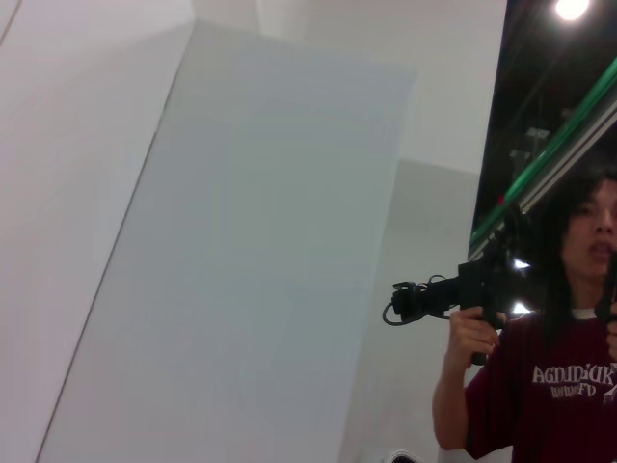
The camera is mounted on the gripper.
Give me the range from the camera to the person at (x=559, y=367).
about 104 centimetres
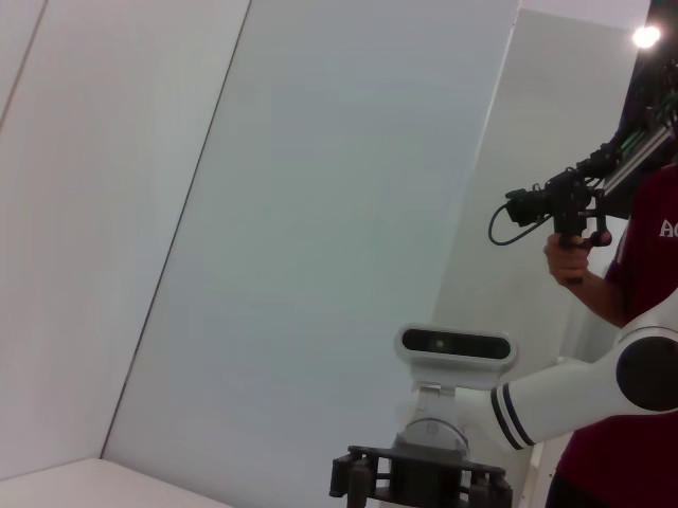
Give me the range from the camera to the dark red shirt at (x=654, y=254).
about 109 centimetres
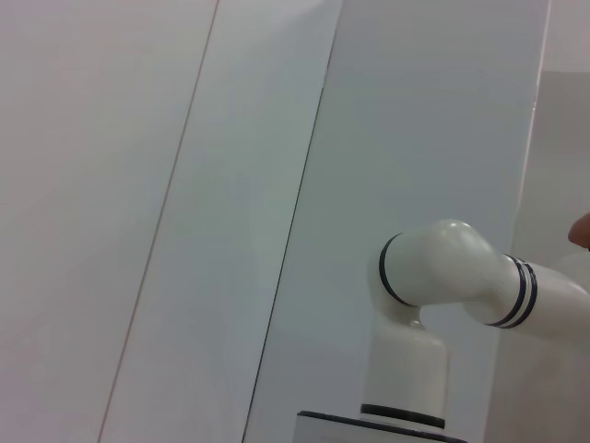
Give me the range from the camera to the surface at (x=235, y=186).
about 86 centimetres
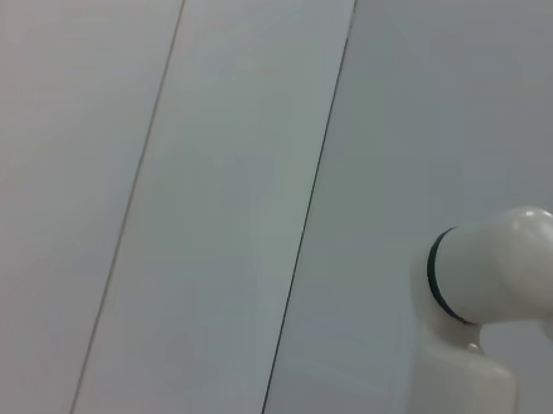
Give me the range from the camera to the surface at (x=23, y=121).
about 59 centimetres
